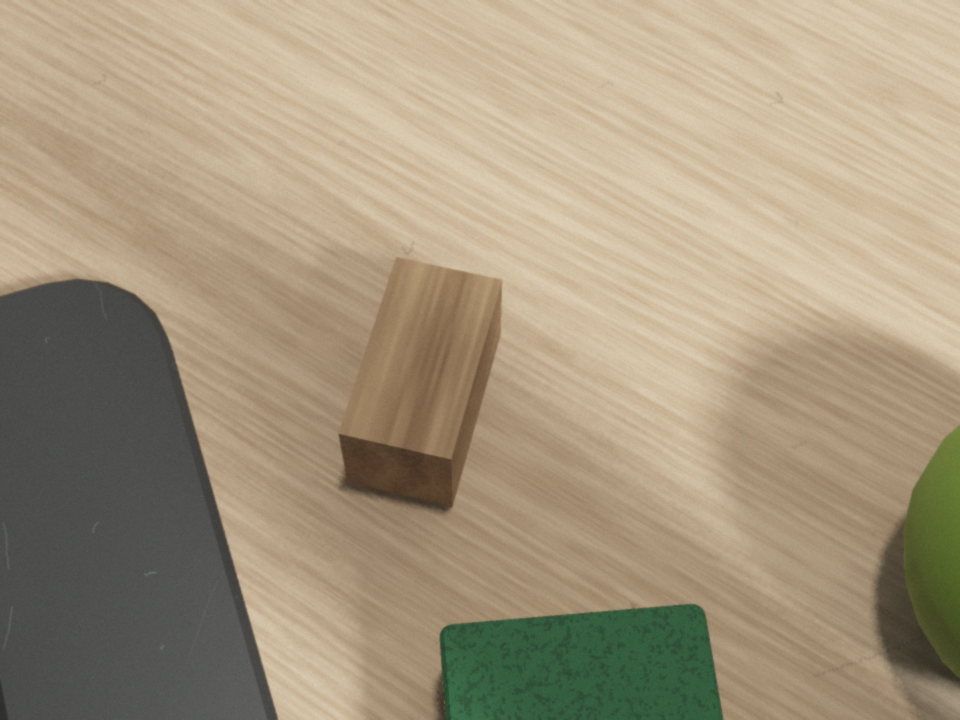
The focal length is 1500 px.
Q1. I'm trying to tell which is farther from the camera, the spot at pixel (481, 346) or the spot at pixel (291, 74).
A1. the spot at pixel (291, 74)

Q2. Please tell me the depth of the block @ (422, 381) as seen from the camera.
A2. about 0.342 m

Q3. Distance of the spot at pixel (49, 658) from the lens?
A3. about 0.328 m

Q4. I'd like the distance from the camera to the spot at pixel (894, 593).
A4. about 0.346 m

Q5. Report the point-to-point distance between the spot at pixel (291, 74) and the spot at pixel (894, 593).
A5. about 0.213 m

Q6. What distance is the spot at pixel (148, 457) from the camera at?
A6. about 0.351 m

Q7. How far is the spot at pixel (91, 290) from me, looking through this camera?
A7. about 0.373 m

